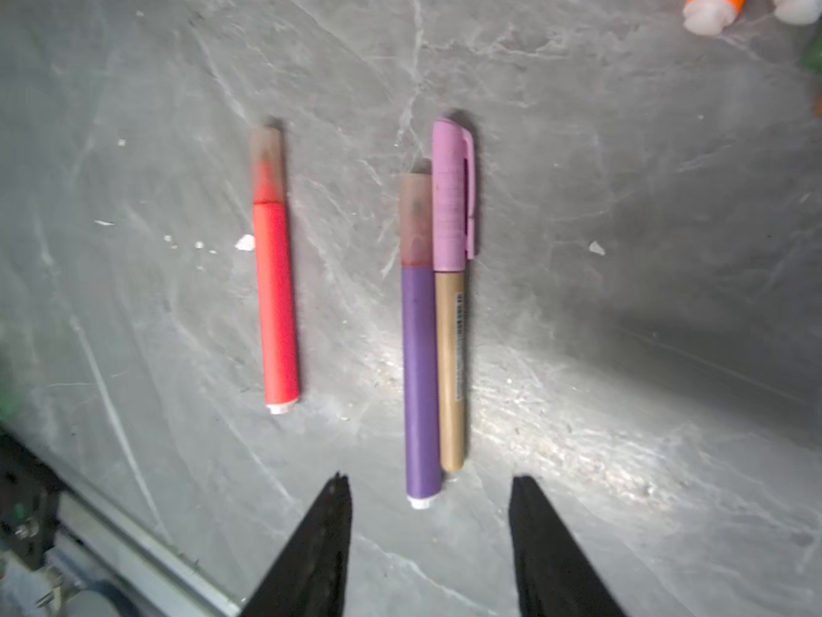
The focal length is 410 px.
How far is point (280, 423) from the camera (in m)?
0.220
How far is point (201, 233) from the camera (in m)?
0.237
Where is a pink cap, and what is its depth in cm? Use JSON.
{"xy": [455, 174], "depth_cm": 16.5}
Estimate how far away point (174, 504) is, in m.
0.256
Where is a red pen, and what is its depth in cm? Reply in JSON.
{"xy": [273, 252], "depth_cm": 20.3}
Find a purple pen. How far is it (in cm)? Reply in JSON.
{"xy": [418, 293], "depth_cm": 17.1}
